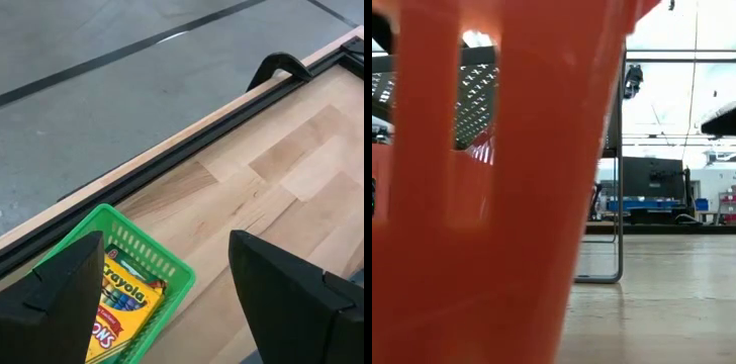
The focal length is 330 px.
Judging by the wrist camera, the tool tip reaches alignment with the yellow crayon box seen at (121, 301) by moving down.
The along-axis distance from the fingertips to the green basket seen at (154, 242) works out to 16.8 cm.
The up/down move of the end effector in its own frame that lines it up with the green basket seen at (154, 242) is 9.8 cm down.
The sideways correction needed to align the end effector with the yellow crayon box seen at (121, 301) is 2.7 cm to the left.
In this image, the depth of the yellow crayon box seen at (121, 301) is roughly 29.1 cm.
